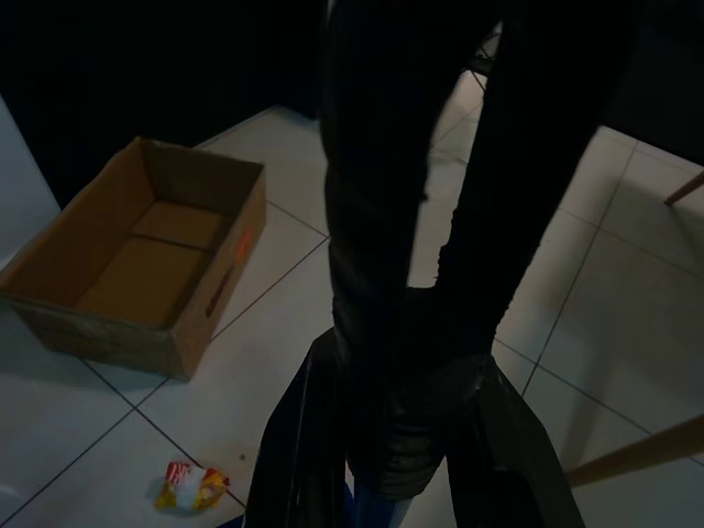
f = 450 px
How far back from the lens is the point at [146, 158]?
A. 68.7 cm B. 101.8 cm

B. 101.8 cm

Is the point at [81, 208] more remote from the camera than the point at [629, 363]?
A. Yes B. No

B. No

Give me the range from the camera to the point at [123, 421].
A. 21.7 cm B. 41.4 cm C. 78.7 cm

C. 78.7 cm

distance the point at [146, 158] and the point at [81, 208]
A. 70.6 cm B. 11.8 cm C. 21.5 cm D. 38.9 cm

C. 21.5 cm

Given the point at [200, 329] and the point at [227, 507], return the one closer to the camera.
A. the point at [200, 329] B. the point at [227, 507]

B. the point at [227, 507]

What's the z-distance of the point at [143, 405] from the camera?
A. 165.6 cm B. 115.7 cm C. 237.0 cm D. 80.8 cm

D. 80.8 cm

